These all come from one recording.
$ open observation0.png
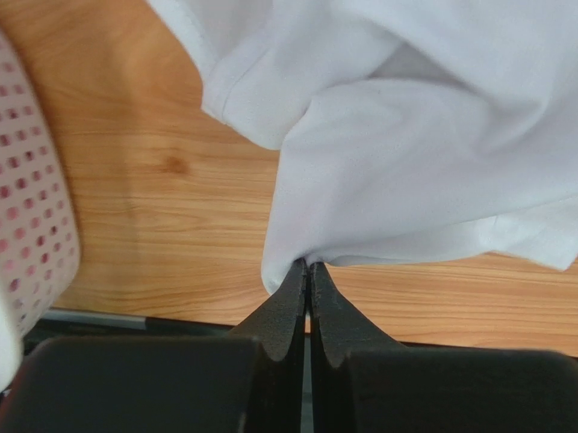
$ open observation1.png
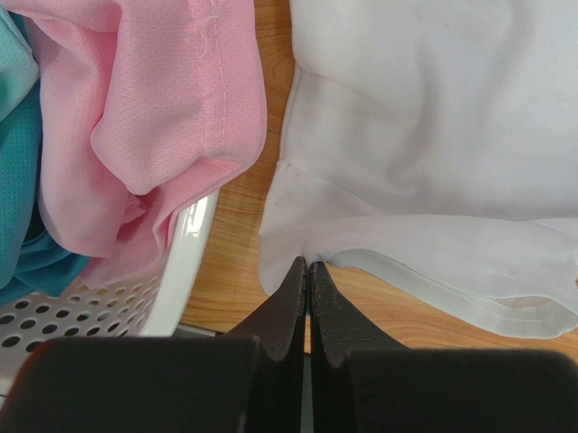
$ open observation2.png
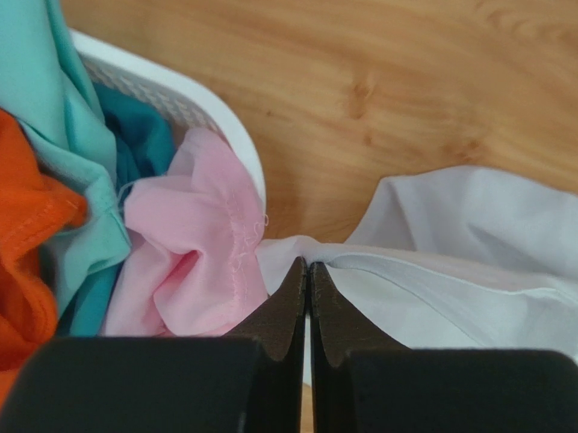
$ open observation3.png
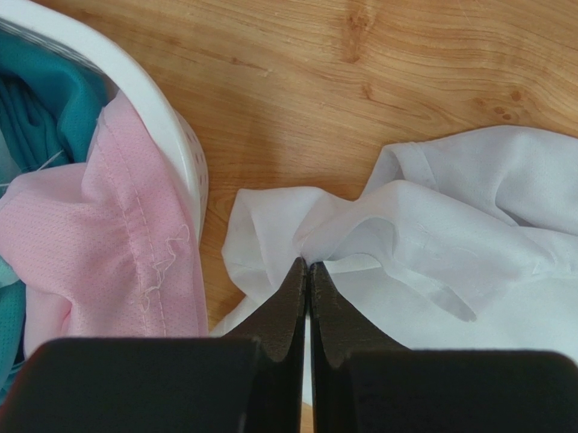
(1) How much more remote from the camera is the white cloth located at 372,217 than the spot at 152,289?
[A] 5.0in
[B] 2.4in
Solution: [B]
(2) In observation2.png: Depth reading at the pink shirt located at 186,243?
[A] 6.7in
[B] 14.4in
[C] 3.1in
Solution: [A]
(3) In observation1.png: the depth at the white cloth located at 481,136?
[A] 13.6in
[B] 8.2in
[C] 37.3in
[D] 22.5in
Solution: [B]
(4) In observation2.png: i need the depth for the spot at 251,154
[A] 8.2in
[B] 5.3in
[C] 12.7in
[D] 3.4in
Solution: [A]
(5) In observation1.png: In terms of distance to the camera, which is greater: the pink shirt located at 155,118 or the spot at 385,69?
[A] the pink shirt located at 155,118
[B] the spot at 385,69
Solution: [B]
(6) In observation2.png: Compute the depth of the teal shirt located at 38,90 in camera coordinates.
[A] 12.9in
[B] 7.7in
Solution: [B]
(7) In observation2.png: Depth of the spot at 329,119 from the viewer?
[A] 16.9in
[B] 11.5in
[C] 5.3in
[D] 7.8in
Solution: [B]
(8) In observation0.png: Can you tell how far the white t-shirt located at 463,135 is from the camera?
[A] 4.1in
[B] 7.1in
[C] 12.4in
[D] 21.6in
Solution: [B]
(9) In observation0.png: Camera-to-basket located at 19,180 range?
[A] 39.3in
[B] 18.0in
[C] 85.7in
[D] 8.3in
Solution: [D]
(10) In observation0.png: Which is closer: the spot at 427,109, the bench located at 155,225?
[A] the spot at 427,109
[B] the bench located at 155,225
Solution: [A]
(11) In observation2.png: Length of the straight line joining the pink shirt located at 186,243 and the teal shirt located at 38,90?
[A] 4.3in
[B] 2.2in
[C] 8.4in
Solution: [A]
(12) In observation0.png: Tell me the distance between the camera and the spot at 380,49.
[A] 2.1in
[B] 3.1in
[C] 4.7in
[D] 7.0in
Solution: [D]
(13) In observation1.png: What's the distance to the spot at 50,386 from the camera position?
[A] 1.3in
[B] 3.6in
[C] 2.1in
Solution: [A]
